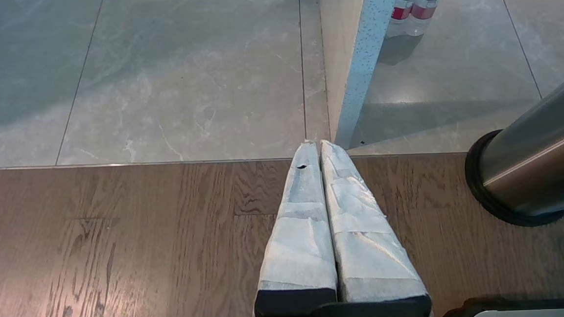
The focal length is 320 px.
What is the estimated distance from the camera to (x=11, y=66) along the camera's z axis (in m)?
0.927

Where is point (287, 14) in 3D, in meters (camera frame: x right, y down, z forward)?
(0.015, -0.434, 0.972)

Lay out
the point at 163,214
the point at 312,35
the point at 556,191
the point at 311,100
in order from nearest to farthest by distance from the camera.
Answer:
the point at 556,191 → the point at 163,214 → the point at 311,100 → the point at 312,35

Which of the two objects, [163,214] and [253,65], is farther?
[253,65]

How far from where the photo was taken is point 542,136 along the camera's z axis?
51.9 centimetres

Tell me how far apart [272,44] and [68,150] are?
1.979 feet

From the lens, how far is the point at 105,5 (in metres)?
1.019

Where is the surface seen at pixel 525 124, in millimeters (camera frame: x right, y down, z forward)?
(444, -63, 570)

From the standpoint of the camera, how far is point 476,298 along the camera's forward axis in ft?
2.052

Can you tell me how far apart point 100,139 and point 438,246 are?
844mm

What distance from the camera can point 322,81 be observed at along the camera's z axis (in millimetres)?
863

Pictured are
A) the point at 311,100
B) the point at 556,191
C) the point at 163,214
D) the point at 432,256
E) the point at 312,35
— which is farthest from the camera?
the point at 312,35

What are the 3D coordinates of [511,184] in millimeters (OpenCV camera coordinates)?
(453, 52, 613)

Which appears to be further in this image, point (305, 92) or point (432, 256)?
point (305, 92)

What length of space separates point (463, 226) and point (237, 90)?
64.3 cm

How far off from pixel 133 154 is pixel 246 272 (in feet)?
1.326

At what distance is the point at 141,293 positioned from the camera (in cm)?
65.5

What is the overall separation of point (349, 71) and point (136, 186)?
554mm

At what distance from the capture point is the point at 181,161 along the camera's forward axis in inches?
30.64

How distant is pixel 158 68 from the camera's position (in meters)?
0.905

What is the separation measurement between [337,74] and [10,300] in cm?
81.7

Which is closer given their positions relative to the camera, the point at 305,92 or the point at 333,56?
the point at 333,56

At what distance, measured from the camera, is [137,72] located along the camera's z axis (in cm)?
90.0
